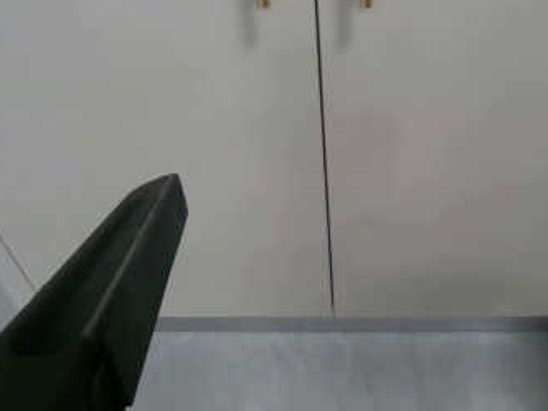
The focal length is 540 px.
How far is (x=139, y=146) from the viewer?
0.559 metres

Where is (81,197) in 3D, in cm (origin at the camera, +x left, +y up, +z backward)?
(20.4, 0.9, -61.3)

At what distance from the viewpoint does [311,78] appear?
484mm

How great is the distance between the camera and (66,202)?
24.48 inches

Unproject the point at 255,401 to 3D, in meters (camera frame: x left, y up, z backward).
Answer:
(0.025, -0.274, -0.763)

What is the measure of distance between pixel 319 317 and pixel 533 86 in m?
0.404

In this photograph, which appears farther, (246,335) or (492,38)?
(246,335)

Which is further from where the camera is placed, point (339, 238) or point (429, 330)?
point (429, 330)

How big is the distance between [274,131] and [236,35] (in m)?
0.100

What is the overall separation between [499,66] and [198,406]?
1.944 feet

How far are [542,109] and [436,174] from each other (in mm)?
119

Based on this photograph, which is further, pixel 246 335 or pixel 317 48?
pixel 246 335

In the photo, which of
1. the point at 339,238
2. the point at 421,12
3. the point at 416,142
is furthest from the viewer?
the point at 339,238

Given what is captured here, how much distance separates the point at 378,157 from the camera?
0.538 metres

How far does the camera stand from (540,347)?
0.766m

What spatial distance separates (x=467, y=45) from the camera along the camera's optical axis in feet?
1.469

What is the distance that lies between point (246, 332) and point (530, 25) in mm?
594

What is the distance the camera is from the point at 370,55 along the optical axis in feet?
1.521

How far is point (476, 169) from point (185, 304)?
0.410 metres

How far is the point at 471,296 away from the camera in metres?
0.673

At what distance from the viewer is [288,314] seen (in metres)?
0.724

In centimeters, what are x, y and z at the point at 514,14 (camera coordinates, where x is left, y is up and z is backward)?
(-19.7, 15.8, -42.4)

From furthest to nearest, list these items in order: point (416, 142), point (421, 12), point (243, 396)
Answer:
1. point (243, 396)
2. point (416, 142)
3. point (421, 12)
